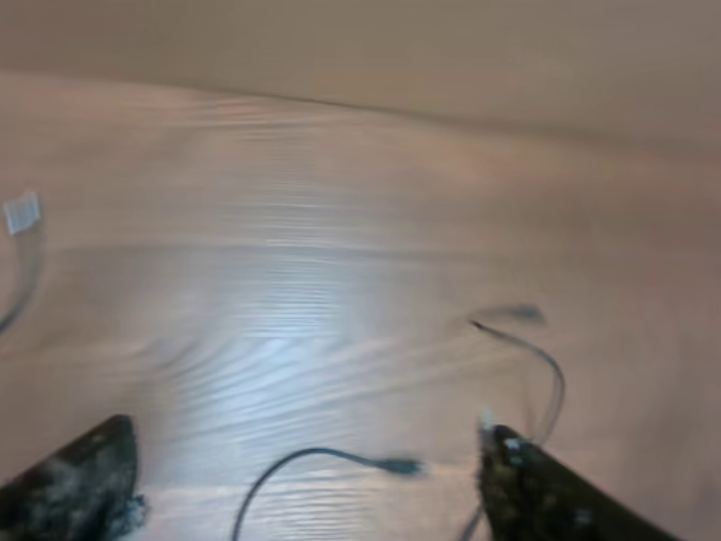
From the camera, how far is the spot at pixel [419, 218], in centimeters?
54.4 cm
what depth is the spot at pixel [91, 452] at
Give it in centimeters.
7.3 cm
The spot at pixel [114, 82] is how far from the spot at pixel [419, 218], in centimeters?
33.9 cm
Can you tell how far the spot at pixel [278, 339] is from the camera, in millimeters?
456 mm
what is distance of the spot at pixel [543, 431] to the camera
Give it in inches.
21.2 in
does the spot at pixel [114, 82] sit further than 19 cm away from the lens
yes
